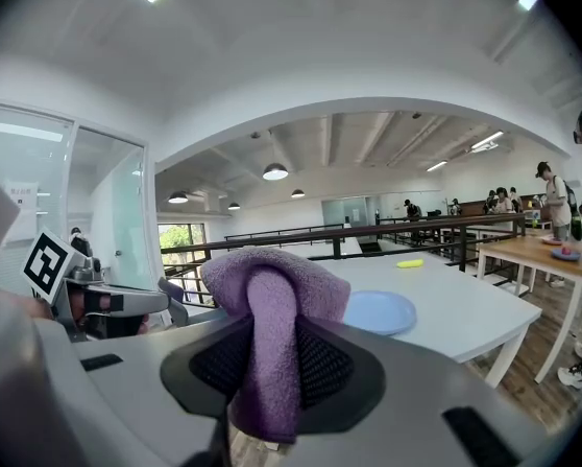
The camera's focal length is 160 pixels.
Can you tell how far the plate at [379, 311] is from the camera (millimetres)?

466mm

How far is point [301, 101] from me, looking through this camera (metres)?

1.285m

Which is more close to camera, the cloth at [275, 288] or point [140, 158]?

the cloth at [275, 288]

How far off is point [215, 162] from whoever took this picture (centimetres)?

462.6cm

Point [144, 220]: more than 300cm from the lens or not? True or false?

false

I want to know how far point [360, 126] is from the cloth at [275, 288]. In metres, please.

5.538m

